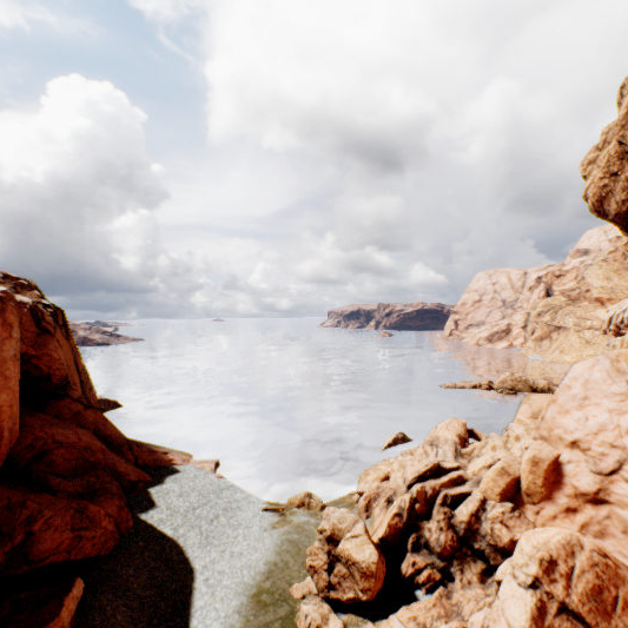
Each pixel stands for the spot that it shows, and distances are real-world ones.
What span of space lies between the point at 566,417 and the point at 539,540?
6.32m

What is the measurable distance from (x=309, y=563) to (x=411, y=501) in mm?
5092

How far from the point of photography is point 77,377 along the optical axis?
31652 millimetres

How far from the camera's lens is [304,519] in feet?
70.0

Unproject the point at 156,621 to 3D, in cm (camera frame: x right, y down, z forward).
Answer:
(-562, 1103, 1317)

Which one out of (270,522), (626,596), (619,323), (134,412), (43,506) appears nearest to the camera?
(626,596)

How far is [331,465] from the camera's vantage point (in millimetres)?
29741

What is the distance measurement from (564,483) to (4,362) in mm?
25258

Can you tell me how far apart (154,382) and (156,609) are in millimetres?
56997

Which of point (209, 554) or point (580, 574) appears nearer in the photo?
point (580, 574)

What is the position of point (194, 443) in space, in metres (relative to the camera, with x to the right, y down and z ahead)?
(-11.19, 12.39, 35.45)

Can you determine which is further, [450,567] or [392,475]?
[392,475]

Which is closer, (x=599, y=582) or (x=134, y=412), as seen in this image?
(x=599, y=582)

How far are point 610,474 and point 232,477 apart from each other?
23.5 meters

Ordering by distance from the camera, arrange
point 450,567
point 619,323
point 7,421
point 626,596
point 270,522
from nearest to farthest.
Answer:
point 626,596
point 450,567
point 7,421
point 270,522
point 619,323

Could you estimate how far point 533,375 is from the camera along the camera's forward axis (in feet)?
222

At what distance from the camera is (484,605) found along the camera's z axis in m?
11.7

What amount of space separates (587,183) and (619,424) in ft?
131

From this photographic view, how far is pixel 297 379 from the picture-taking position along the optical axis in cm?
6654

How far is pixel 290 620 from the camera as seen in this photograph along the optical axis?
44.6 feet

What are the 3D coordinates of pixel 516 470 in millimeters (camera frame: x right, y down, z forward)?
(8484, 6610, 15228)

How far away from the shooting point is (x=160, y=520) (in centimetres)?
1910

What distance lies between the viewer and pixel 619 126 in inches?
1439
